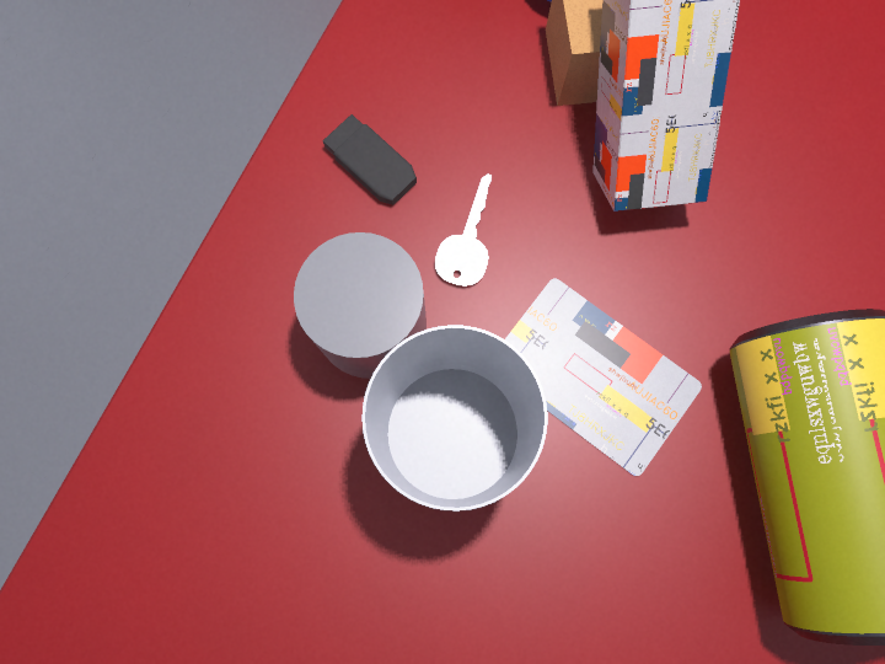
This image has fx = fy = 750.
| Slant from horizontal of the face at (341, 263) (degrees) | 0 |
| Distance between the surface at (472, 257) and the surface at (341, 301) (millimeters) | 82 |
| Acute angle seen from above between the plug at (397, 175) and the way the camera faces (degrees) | 45 |
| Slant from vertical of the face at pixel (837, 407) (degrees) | 68 |
